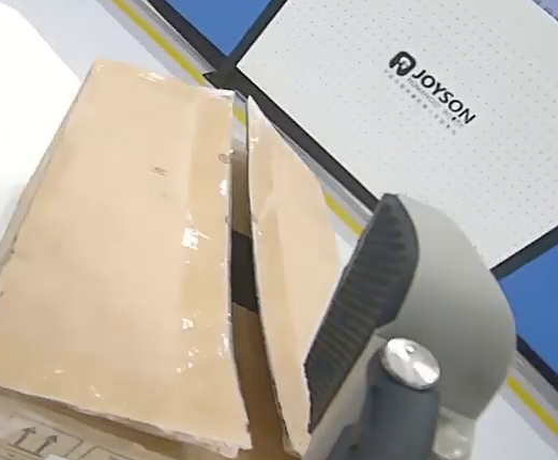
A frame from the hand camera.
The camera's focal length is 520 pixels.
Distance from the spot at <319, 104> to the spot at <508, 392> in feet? 4.6 feet
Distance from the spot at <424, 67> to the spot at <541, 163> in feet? 1.9 feet
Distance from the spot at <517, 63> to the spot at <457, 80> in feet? 0.7 feet
